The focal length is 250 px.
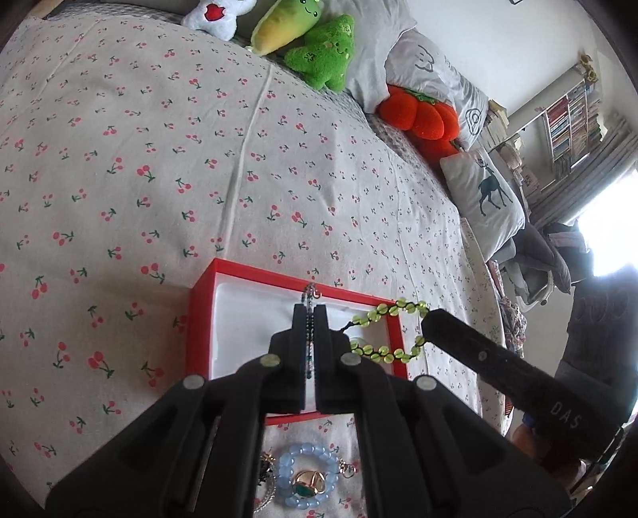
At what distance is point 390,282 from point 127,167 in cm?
33.0

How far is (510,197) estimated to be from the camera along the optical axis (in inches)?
26.96

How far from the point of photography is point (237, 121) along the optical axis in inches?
10.00

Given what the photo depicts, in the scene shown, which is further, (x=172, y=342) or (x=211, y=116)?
(x=211, y=116)

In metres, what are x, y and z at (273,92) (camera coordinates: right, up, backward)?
(-0.049, 0.222, -0.290)

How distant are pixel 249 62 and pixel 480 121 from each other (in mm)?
1145

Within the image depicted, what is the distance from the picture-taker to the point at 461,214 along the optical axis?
2.408 feet

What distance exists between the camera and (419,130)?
673 mm

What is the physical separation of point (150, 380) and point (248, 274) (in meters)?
0.097

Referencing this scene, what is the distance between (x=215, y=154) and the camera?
8.78 inches

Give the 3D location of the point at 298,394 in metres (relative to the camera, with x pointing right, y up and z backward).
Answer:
(-0.003, -0.044, -0.066)

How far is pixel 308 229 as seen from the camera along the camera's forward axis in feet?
0.839

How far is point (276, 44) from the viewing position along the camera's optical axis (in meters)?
0.363

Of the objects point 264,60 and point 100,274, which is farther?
point 264,60

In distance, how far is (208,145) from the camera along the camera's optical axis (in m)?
0.222

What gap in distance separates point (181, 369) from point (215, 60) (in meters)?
0.349

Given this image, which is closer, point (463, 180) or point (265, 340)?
point (265, 340)
